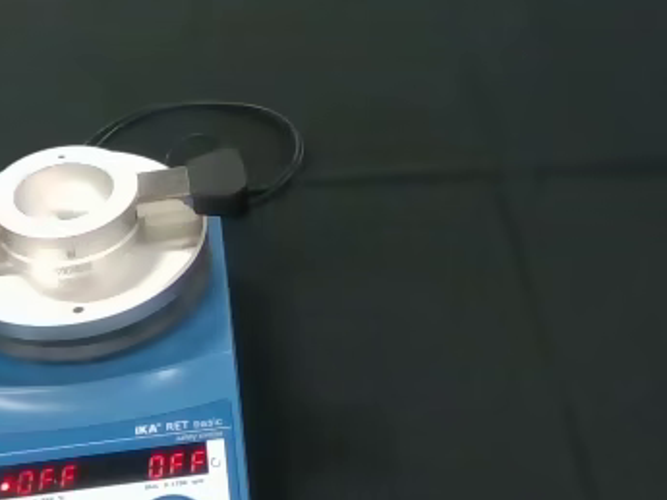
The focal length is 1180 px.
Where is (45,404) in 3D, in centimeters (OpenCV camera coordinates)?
(-14.4, 7.7, 59.0)

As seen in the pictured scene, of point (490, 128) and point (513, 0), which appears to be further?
point (513, 0)

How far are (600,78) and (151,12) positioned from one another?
0.368 metres

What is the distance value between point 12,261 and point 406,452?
0.231 m

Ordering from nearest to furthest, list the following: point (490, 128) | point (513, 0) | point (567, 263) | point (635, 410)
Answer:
point (635, 410) < point (567, 263) < point (490, 128) < point (513, 0)

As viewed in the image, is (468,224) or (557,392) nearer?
(557,392)

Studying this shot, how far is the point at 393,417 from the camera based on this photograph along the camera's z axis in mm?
645

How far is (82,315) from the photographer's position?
23.50 inches

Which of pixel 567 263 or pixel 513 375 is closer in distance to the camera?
pixel 513 375

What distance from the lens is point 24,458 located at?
0.571 m

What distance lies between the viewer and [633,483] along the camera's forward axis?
61.2cm

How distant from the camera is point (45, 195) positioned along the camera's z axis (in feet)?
2.098

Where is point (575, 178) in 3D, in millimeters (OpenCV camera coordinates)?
(164, -49, 804)

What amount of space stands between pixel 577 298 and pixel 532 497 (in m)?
0.153

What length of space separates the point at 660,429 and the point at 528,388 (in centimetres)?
7.2

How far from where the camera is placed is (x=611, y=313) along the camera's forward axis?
0.704m

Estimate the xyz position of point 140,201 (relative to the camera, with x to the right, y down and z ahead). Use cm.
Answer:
(-10.5, -2.6, 63.5)

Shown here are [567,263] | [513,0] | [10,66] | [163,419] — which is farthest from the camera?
[513,0]

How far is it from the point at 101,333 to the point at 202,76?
35.1 cm

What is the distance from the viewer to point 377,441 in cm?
63.2

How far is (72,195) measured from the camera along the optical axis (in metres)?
0.644

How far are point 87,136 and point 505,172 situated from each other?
297mm

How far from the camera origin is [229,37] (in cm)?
94.5
